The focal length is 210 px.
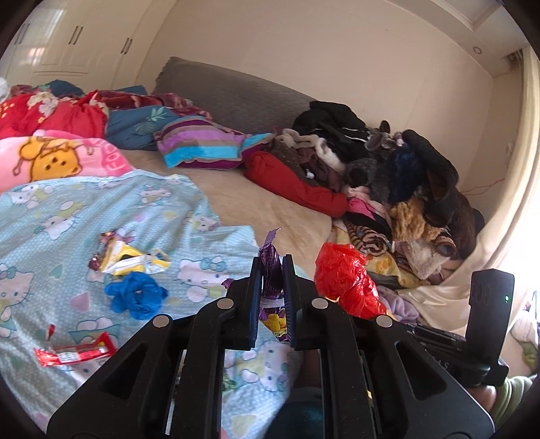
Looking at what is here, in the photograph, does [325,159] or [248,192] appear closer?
[248,192]

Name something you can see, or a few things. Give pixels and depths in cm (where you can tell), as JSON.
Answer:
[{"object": "purple snack wrapper", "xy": [272, 270], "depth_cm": 11.2}, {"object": "yellow-white wrapper", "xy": [132, 260], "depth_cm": 25.0}, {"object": "striped pillow", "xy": [203, 144], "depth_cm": 71.8}, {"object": "red plastic bag", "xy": [344, 280], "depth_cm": 19.8}, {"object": "grey headboard", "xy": [230, 95], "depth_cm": 149.5}, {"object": "red wrapper", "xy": [78, 353]}]

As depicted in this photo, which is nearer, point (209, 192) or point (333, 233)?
point (209, 192)

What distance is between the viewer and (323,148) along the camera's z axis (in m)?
0.988

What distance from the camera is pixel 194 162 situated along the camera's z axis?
70.9 cm

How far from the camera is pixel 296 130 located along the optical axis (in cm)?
107.4

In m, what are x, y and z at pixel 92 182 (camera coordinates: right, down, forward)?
(-0.416, -0.077, 0.352)

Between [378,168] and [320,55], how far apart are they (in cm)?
126.9

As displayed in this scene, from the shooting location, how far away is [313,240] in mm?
658

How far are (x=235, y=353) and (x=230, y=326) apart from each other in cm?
20.2

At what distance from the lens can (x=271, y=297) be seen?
114mm

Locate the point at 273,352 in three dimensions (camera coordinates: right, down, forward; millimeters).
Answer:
(5, 194, 249)

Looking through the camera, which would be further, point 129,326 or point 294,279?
point 129,326

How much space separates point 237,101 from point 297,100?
0.476 meters

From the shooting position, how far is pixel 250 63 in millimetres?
1572

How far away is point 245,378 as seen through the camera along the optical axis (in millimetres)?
193

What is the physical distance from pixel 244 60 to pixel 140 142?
150.7 centimetres

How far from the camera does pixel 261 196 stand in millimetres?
797
